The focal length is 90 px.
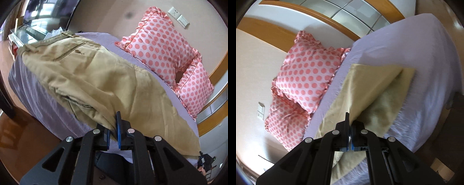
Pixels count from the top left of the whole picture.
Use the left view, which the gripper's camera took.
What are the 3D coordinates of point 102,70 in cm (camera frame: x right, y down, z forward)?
(-2.2, -4.3, 15.9)

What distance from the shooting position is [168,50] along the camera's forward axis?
1.317 feet

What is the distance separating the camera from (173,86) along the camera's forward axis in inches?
18.73

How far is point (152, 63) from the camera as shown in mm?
413

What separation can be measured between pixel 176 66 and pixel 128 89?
0.526 m

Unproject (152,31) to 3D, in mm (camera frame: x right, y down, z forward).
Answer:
(227, -360, 376)

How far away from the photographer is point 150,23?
1.199 feet

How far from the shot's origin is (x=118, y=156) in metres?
0.316

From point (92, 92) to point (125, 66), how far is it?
132 mm

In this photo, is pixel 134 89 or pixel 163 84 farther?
pixel 163 84

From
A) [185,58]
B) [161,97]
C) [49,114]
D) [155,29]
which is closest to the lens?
[49,114]

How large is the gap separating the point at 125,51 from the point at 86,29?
0.461m

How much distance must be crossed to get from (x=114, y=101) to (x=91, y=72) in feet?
0.212

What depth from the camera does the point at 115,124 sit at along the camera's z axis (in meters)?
0.100

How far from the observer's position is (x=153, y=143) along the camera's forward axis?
62 mm

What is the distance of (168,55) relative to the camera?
0.405 metres

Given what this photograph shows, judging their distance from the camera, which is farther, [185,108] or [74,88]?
[185,108]
